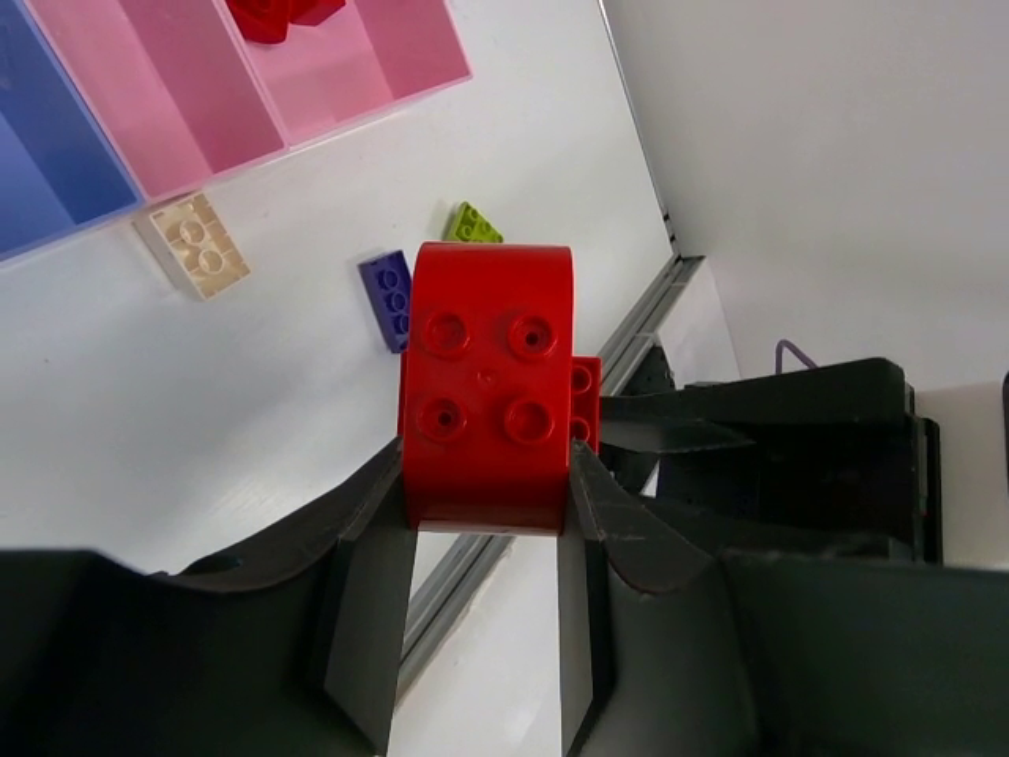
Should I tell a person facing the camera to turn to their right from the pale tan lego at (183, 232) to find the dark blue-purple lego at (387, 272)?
no

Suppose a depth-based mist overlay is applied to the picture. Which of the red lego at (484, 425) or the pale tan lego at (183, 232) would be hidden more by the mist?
the pale tan lego

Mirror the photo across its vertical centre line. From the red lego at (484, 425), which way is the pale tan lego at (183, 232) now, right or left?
right

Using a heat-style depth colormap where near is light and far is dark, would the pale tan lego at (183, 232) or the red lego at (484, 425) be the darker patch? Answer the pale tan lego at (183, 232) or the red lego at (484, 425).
the pale tan lego

